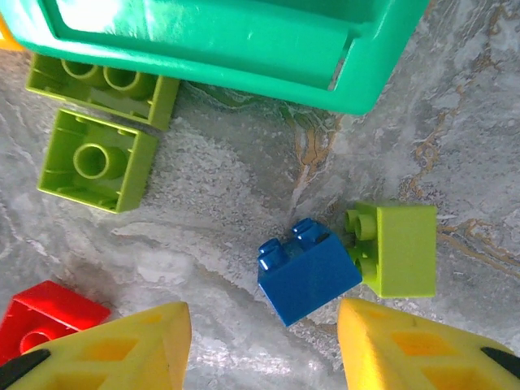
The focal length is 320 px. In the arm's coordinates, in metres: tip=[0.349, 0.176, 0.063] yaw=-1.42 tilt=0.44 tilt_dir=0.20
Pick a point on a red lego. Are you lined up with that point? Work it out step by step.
Red lego: pixel (45, 312)
Where the gripper would land: (265, 298)
Error right in the picture ~ -0.083 m
Error up in the picture ~ -0.007 m
Picture right, in the arm's axes = (cos(yaw), sin(yaw)) = (cos(-1.42), sin(-1.42)) = (0.150, -0.989)
Picture up, in the arm's axes = (-sin(yaw), cos(yaw)) = (0.989, 0.150)
Move = error right * picture right + error up * picture up = -0.083 * (0.150, -0.989) + (-0.007) * (0.989, 0.150) = (-0.019, 0.081) m
Target = tip + move = (0.349, 0.176) + (-0.019, 0.081) = (0.330, 0.257) m
Distance to move = sqrt((-0.019)**2 + 0.081**2) = 0.083 m
Lined up (within 0.02 m)? 0.083 >= 0.02, so no
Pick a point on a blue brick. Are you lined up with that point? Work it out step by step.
Blue brick: pixel (305, 271)
Where the gripper would land: (265, 298)
Error right in the picture ~ 0.014 m
Error up in the picture ~ 0.009 m
Picture right, in the arm's axes = (cos(yaw), sin(yaw)) = (cos(-1.42), sin(-1.42)) = (0.150, -0.989)
Picture up, in the arm's axes = (-sin(yaw), cos(yaw)) = (0.989, 0.150)
Move = error right * picture right + error up * picture up = 0.014 * (0.150, -0.989) + 0.009 * (0.989, 0.150) = (0.011, -0.012) m
Target = tip + move = (0.349, 0.176) + (0.011, -0.012) = (0.360, 0.164) m
Distance to move = sqrt(0.011**2 + (-0.012)**2) = 0.016 m
Lined up (within 0.02 m)? 0.016 < 0.02, so yes
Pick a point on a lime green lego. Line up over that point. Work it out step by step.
Lime green lego: pixel (392, 253)
Where the gripper would land: (265, 298)
Error right in the picture ~ 0.043 m
Error up in the picture ~ 0.015 m
Picture right, in the arm's axes = (cos(yaw), sin(yaw)) = (cos(-1.42), sin(-1.42)) = (0.150, -0.989)
Picture up, in the arm's axes = (-sin(yaw), cos(yaw)) = (0.989, 0.150)
Move = error right * picture right + error up * picture up = 0.043 * (0.150, -0.989) + 0.015 * (0.989, 0.150) = (0.021, -0.040) m
Target = tip + move = (0.349, 0.176) + (0.021, -0.040) = (0.370, 0.136) m
Distance to move = sqrt(0.021**2 + (-0.040)**2) = 0.045 m
Already lined up (within 0.02 m)? 0.045 >= 0.02, so no
